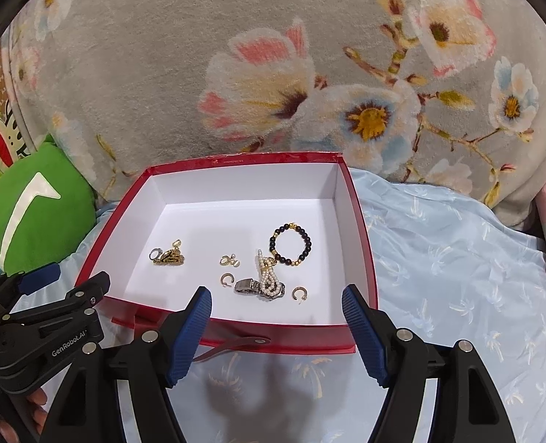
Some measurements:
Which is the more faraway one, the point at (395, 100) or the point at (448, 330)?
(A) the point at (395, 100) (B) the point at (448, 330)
A
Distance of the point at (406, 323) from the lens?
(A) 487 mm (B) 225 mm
B
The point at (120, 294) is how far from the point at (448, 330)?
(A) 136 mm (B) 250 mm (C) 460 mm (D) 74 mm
C
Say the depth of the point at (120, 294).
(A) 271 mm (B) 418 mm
A
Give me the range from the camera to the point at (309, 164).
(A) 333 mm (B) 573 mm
A
